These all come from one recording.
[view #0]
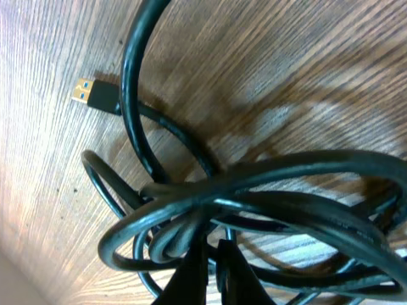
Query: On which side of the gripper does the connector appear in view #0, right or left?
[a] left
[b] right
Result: a
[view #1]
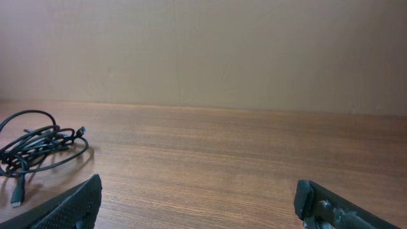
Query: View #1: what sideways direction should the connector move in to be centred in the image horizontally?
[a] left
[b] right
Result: b
